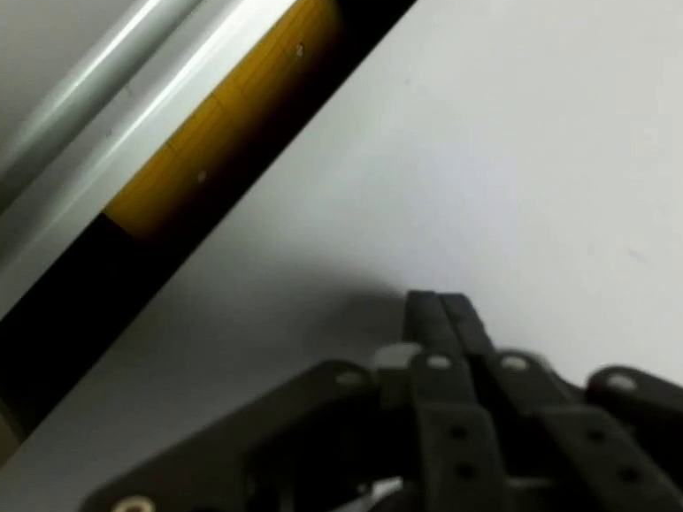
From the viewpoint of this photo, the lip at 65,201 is 188 millimetres away.
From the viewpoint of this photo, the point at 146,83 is 192 millimetres away.
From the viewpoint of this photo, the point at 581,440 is 97 millimetres away.
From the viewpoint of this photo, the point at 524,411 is 110 millimetres away.
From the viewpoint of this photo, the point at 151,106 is 192 millimetres away.
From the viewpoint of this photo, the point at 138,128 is 192 millimetres away.
